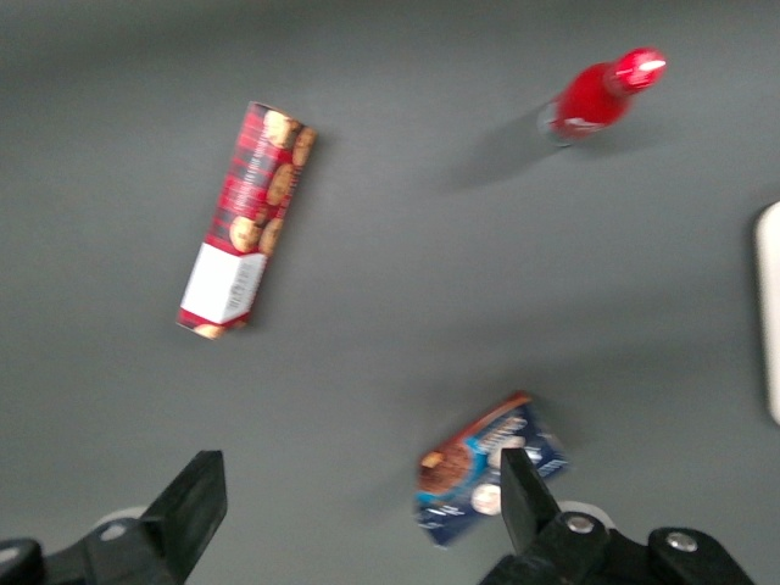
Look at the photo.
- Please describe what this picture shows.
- The picture shows a grey surface holding a red box with cookies pictured on it, a bottle with a red cap, a blue and brown snack packet, and part of a white object at the right edge, with black gripper parts in the foreground.
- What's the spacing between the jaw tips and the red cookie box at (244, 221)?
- Approximately 30.9 cm
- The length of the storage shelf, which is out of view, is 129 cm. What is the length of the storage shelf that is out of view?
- The storage shelf is 129 cm long.
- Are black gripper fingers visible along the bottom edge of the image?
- Yes, they are visible.
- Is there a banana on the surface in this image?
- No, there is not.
